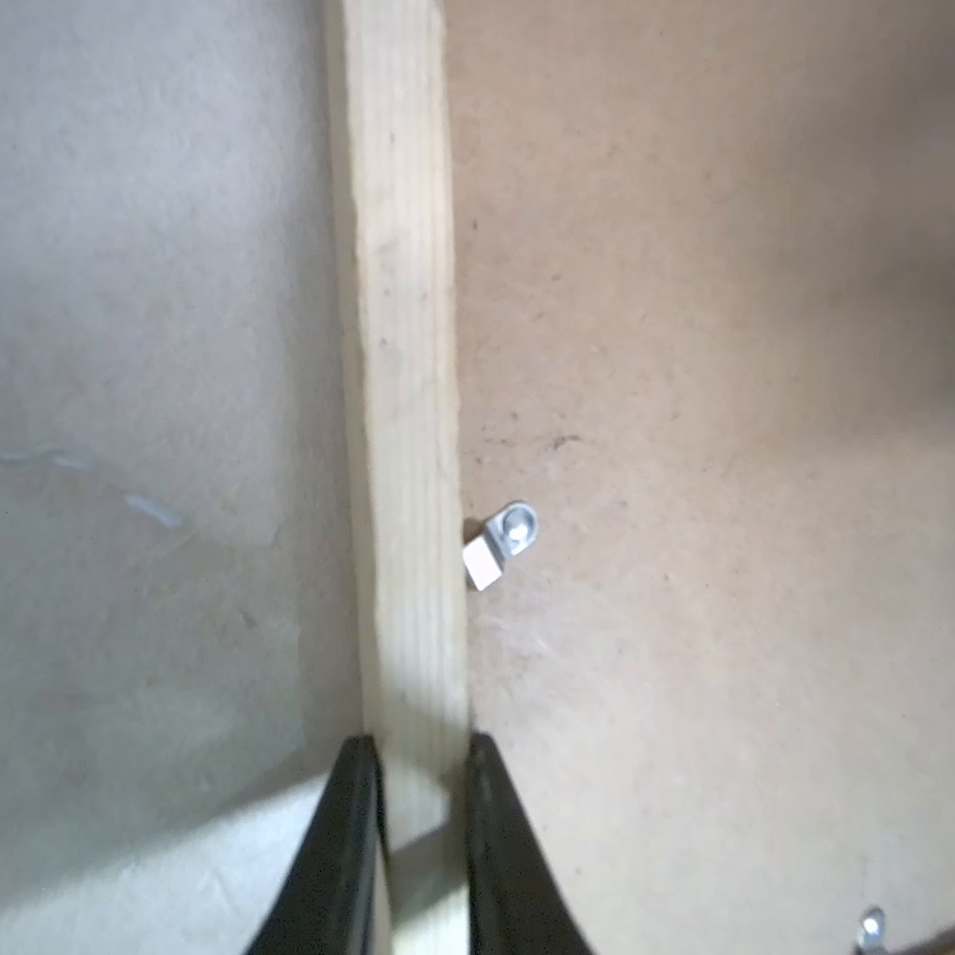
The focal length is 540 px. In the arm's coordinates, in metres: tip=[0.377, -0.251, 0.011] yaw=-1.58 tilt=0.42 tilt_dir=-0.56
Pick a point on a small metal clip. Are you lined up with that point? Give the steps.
Small metal clip: pixel (507, 535)
Where the gripper would land: (414, 767)
Offset right in the picture ≈ 0.017 m
Offset up in the picture ≈ 0.039 m
Picture right, in the arm's axes = (cos(yaw), sin(yaw)) = (cos(-1.58), sin(-1.58)) = (-0.009, -1.000)
Picture up, in the arm's axes = (-sin(yaw), cos(yaw)) = (1.000, -0.009)
Move = offset right × picture right + offset up × picture up = 0.017 × (-0.009, -1.000) + 0.039 × (1.000, -0.009) = (0.039, -0.017) m
Target = tip + move = (0.377, -0.251) + (0.039, -0.017) = (0.416, -0.268) m
Length of the move = √(0.039² + (-0.017)²) = 0.043 m
Lined up (within 0.02 m)? 0.043 ≥ 0.02, so no
